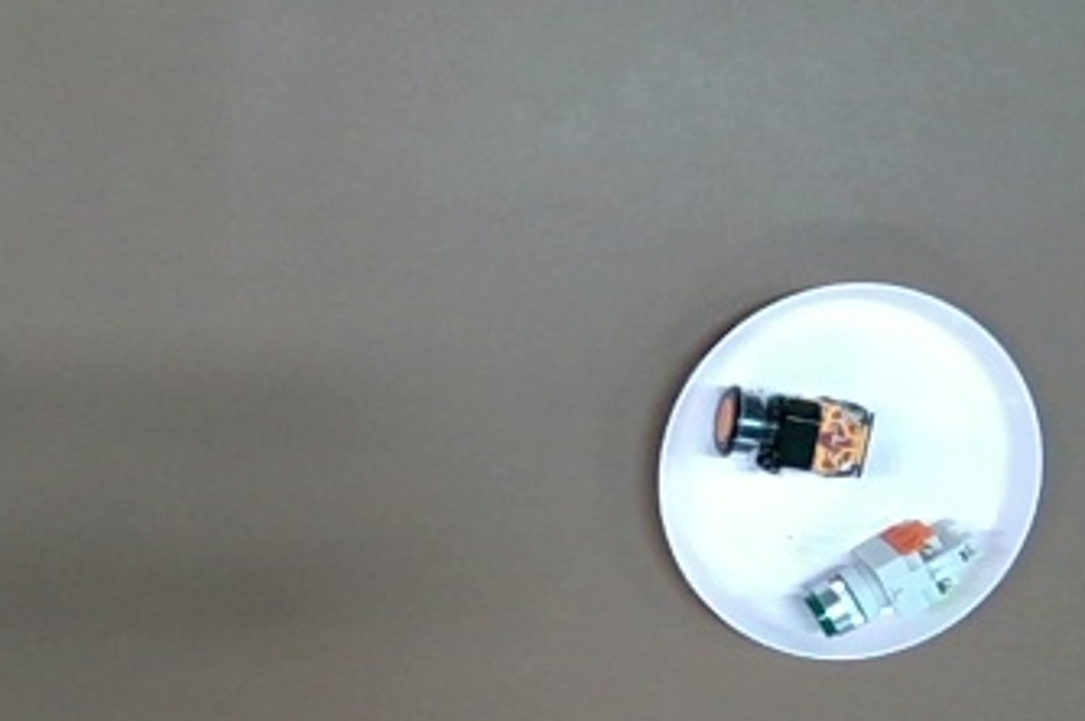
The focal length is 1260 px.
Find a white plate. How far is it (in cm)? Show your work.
Position in the image: (752, 534)
Endpoints: (661, 470), (1041, 470)
Span in the image = 1041 − 661 = 380 px
Actual span ≈ 18.3 cm
Depth = focal length × actual span / span in the image = 1260 × 18.3 / 380 = 60.7 cm
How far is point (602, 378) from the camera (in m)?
0.61
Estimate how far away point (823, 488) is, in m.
0.62
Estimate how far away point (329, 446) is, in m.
0.62
